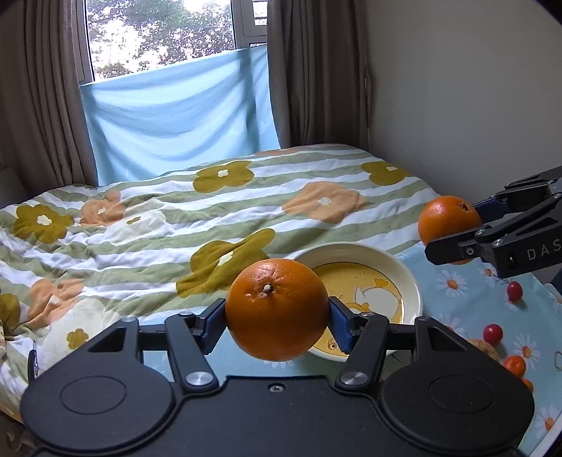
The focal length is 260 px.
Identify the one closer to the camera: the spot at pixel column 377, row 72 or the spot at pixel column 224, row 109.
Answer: It looks like the spot at pixel column 377, row 72 is nearer.
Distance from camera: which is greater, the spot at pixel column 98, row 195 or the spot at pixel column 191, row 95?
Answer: The spot at pixel column 191, row 95 is more distant.
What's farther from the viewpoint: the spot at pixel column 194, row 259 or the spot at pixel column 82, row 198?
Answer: The more distant is the spot at pixel column 82, row 198.
